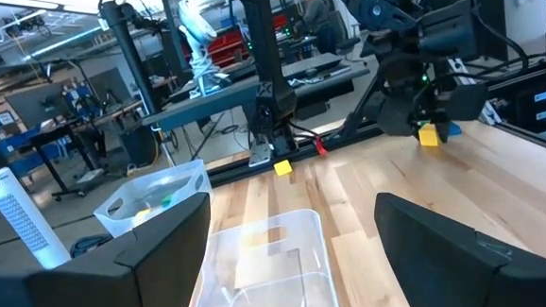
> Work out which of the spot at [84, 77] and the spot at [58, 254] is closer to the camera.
It's the spot at [58, 254].
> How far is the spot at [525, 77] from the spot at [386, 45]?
Straight line: 0.375 m.
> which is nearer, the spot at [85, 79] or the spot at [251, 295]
Closer: the spot at [251, 295]
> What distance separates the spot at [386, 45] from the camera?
0.438 m from the camera.
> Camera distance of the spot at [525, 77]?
Somewhere near 0.606 m.
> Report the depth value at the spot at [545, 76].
0.601 m.
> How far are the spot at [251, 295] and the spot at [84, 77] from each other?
I'd say 4.910 m.
